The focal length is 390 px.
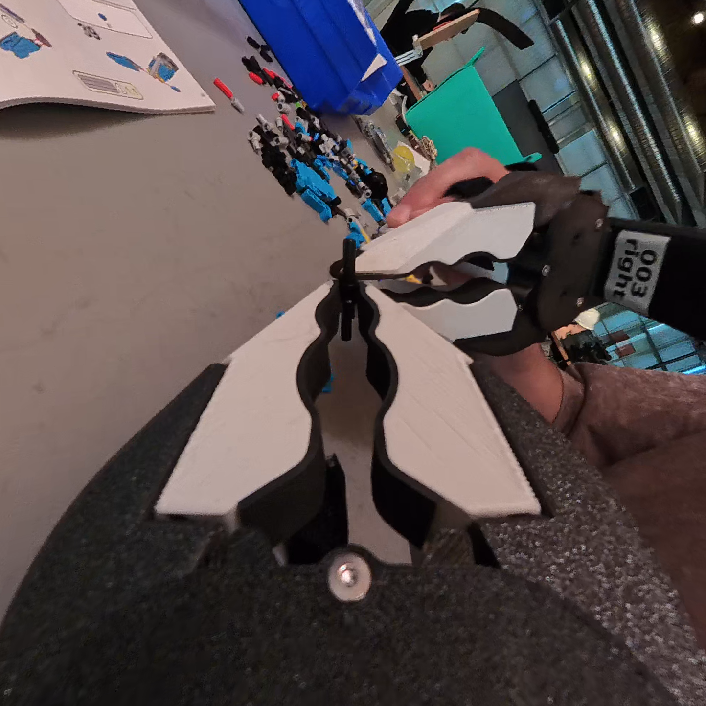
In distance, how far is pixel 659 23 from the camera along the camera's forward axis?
144.04 inches

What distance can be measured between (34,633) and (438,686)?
0.163 feet

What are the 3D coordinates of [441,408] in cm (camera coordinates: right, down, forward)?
(1.8, 1.1, 8.4)

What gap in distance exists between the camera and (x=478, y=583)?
0.176ft

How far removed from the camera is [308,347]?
0.326 ft

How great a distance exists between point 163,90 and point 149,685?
0.28 meters

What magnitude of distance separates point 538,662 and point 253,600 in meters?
0.03

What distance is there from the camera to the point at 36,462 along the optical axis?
11.3 centimetres

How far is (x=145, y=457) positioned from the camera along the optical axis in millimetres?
74

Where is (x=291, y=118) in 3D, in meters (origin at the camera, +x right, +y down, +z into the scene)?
(-0.065, -0.247, 0.393)

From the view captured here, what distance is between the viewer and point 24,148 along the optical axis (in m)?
0.14

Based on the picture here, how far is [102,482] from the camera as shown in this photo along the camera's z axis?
0.07 m

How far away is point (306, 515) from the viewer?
7.9cm

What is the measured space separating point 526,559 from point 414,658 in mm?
22

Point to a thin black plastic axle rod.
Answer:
(348,294)
